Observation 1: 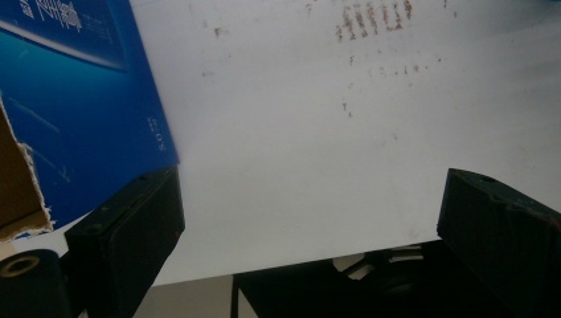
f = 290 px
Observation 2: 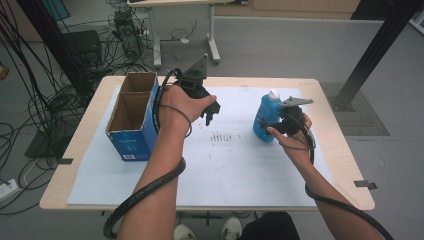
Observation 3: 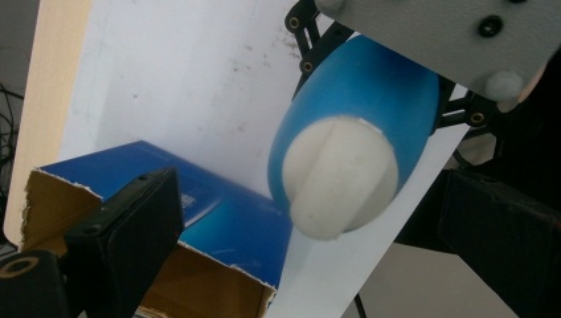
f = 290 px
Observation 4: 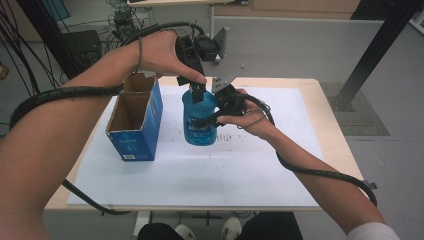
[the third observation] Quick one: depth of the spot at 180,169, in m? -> 0.377 m
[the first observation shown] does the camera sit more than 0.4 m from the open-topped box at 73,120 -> No
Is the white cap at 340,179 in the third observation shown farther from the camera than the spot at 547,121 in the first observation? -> No
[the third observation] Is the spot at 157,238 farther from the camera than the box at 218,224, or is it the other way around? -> The box at 218,224
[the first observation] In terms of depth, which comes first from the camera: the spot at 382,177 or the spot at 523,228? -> The spot at 523,228
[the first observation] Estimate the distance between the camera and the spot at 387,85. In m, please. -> 0.281 m
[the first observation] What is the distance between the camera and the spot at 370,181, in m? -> 0.302 m
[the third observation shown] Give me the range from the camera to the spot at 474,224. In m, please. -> 0.078 m
